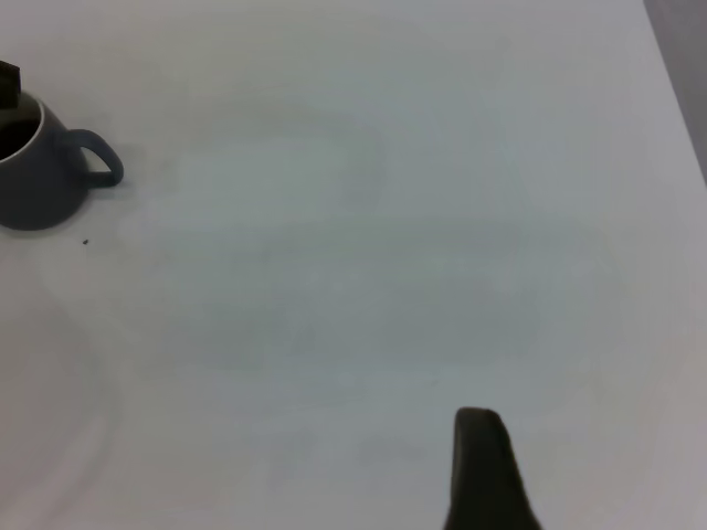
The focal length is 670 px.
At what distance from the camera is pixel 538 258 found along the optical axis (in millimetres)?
555

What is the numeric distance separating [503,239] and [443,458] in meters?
0.19

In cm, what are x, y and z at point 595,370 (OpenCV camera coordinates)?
(18.6, 7.5, 50.6)

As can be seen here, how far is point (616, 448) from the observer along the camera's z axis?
1.563ft

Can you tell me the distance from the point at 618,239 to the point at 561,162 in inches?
3.45

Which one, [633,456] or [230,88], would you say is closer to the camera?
[633,456]

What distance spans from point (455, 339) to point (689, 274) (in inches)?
7.87

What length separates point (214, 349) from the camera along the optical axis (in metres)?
0.52

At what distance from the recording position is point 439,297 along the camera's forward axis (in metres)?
0.54

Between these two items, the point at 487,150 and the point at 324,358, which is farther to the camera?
the point at 487,150

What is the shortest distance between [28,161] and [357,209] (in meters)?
0.26

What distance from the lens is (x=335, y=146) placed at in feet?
2.03

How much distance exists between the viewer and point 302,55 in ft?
2.22

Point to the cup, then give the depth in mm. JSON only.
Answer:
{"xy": [39, 178], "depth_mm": 529}

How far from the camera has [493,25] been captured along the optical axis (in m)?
0.69

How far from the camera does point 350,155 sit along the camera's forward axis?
0.61 m

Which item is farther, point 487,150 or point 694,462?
point 487,150

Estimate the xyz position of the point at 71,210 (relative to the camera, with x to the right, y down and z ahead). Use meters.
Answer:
(-0.236, -0.052, 0.578)
